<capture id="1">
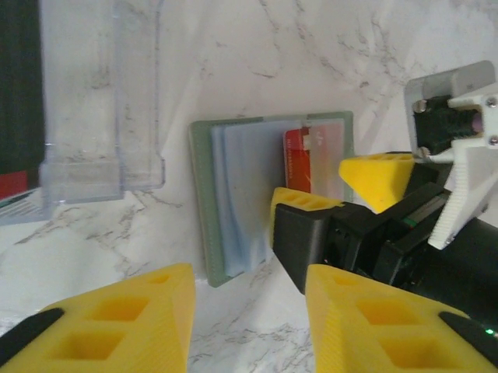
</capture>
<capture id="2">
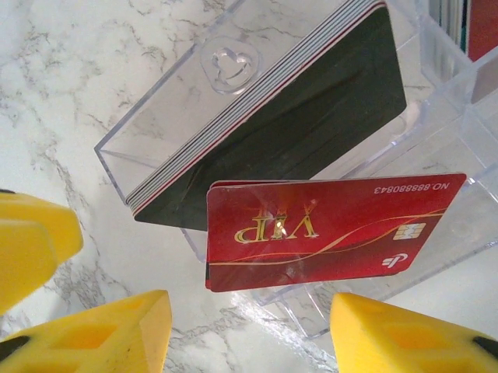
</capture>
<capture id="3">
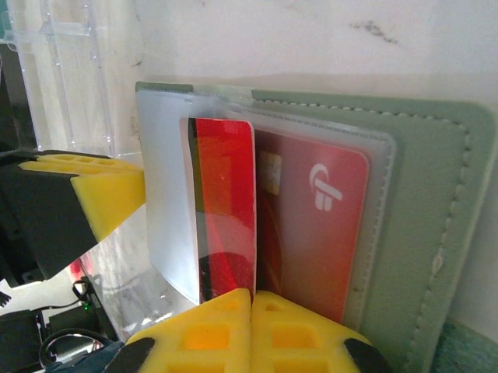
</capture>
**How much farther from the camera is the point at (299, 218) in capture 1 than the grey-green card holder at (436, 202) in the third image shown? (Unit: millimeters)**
103

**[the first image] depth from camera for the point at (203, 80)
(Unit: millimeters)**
181

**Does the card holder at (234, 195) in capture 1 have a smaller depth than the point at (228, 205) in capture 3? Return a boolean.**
false

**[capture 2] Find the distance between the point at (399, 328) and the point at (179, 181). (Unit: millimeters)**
66

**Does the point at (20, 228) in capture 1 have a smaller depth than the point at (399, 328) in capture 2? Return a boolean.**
false

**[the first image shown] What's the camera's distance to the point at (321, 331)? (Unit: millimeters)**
78

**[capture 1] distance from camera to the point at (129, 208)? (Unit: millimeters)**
163

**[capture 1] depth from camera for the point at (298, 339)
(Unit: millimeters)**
265

